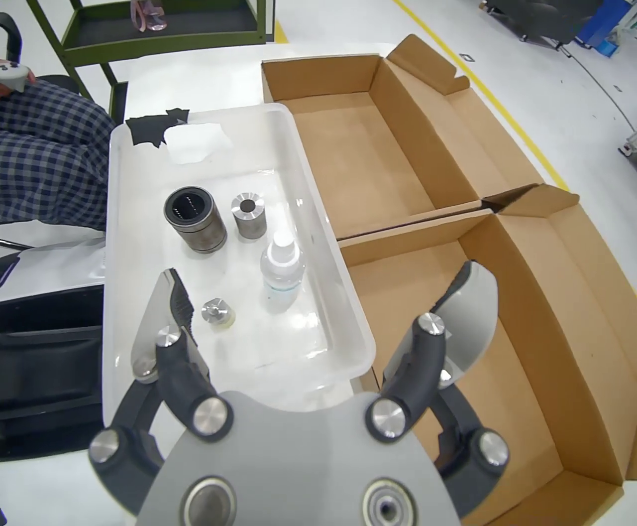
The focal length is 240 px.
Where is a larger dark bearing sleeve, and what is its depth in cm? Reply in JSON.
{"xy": [196, 219], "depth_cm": 24.3}
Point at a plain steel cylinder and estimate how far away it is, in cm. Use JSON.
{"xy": [248, 214], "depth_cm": 27.4}
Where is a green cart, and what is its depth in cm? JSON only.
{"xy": [148, 30], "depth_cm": 78.4}
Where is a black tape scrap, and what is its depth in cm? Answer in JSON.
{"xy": [154, 127], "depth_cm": 25.8}
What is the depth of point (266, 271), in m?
0.202
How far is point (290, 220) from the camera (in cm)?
32.9
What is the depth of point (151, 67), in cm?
43.7
